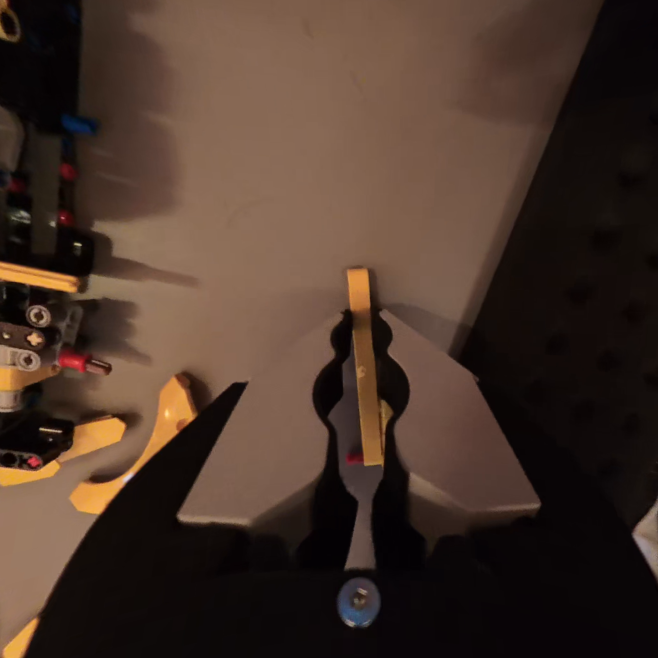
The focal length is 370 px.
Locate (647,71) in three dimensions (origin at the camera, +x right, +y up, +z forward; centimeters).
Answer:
(11.0, 8.8, 11.9)

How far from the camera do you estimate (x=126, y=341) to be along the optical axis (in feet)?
0.53

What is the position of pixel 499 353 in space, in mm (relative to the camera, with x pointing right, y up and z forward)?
(69, -10, 140)

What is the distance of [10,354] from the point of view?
5.32 inches

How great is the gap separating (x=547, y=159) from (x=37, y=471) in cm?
22.3

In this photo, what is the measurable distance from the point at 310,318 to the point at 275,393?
6.8cm

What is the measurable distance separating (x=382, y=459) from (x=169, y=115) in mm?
157

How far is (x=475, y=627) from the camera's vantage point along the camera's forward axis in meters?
0.04

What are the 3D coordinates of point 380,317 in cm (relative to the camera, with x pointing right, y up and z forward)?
(1.9, 0.3, 12.4)

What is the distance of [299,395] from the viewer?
0.09m

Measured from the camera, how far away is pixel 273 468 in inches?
2.86

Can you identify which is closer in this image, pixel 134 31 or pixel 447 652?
pixel 447 652

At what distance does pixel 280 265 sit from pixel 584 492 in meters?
0.13

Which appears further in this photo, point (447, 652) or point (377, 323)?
point (377, 323)

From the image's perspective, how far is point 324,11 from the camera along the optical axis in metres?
0.14

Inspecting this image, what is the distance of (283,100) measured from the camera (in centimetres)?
14.3

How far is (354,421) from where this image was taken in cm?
16.4

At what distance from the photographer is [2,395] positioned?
13.7 cm

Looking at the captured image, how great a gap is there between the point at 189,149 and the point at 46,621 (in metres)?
0.14
